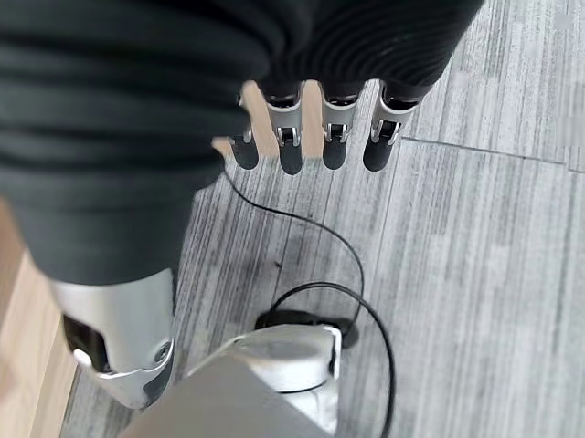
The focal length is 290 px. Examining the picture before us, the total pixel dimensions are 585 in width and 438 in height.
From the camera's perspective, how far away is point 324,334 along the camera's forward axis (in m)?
0.31

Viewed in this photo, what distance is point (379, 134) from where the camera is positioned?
6.06 inches

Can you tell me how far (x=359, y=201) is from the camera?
0.55 metres

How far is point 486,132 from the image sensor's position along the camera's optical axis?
0.54 meters

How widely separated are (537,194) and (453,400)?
1.288 ft

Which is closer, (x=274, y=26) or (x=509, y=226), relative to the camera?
(x=274, y=26)

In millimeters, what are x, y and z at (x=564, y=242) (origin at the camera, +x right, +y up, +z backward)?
(507, -15, -504)

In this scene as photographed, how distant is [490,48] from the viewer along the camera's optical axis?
56.2 cm

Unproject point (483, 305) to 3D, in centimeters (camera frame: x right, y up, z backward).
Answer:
(35.9, -12.5, -50.4)

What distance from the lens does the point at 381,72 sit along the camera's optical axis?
0.07 metres

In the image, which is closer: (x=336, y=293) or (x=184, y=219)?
(x=184, y=219)

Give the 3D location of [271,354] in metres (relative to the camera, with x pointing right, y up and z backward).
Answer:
(-0.005, -0.097, -0.231)

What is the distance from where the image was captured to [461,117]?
54.8cm

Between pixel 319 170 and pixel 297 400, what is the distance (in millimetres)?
430

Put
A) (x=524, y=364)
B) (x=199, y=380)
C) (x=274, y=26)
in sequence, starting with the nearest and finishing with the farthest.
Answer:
(x=274, y=26) → (x=199, y=380) → (x=524, y=364)

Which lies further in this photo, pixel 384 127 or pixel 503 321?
pixel 503 321

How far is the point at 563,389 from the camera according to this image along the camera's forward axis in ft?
1.56

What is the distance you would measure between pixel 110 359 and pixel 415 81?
0.358 feet

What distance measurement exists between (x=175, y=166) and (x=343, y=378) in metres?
0.55

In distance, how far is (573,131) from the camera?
1.733 feet

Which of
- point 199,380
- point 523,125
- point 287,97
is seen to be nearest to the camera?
point 287,97

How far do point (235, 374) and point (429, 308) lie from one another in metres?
0.43

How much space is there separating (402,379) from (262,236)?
35.1cm
